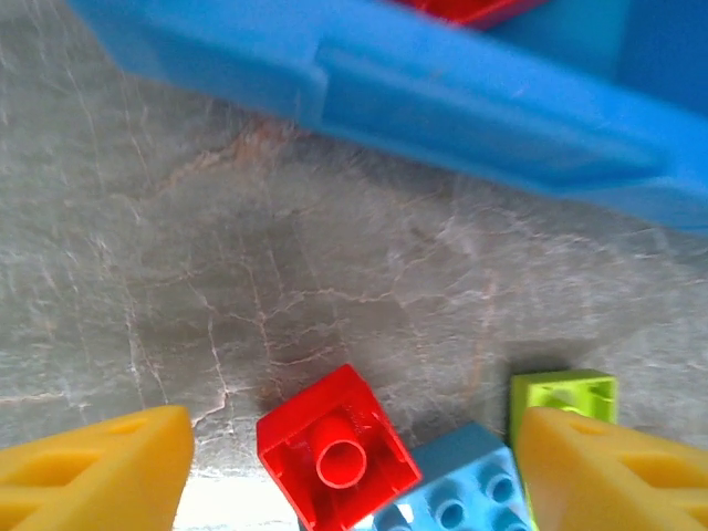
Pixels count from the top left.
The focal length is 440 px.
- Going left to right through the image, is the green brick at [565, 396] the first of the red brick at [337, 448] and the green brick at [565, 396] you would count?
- no
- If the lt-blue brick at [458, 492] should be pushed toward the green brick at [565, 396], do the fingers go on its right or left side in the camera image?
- left
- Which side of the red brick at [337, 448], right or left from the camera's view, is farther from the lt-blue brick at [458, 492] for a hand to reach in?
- left
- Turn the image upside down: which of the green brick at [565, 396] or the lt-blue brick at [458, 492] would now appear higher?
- the lt-blue brick
